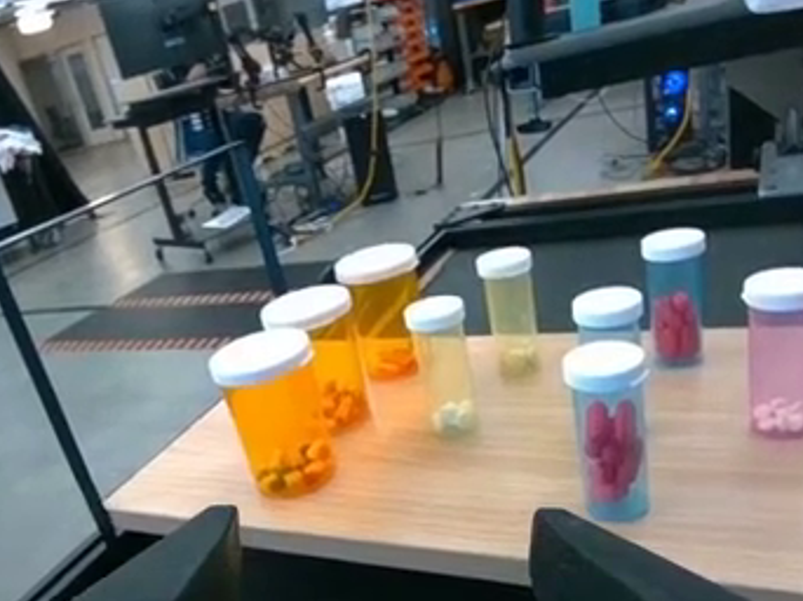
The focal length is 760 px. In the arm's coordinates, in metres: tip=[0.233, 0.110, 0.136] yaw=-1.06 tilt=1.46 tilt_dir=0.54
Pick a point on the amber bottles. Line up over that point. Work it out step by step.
Amber bottles: at (308, 388)
Where the gripper would land: below the image
Gap right in the image: about -0.033 m
Gap up in the image: about 0.221 m
Image right, in the arm's axes = (cos(yaw), sin(yaw)) = (cos(-1.06), sin(-1.06)) = (0.489, -0.872)
Image up, in the arm's axes = (-sin(yaw), cos(yaw)) = (0.872, 0.489)
Move = gap right * image right + gap up * image up = -0.033 * (0.489, -0.872) + 0.221 * (0.872, 0.489) = (0.177, 0.137) m
Goal = tip + move = (0.233, 0.110) + (0.177, 0.137) = (0.410, 0.247) m
Length of the move = sqrt(0.177^2 + 0.137^2) = 0.224 m
Already lined up (within 0.02 m)? 0.224 >= 0.02, so no
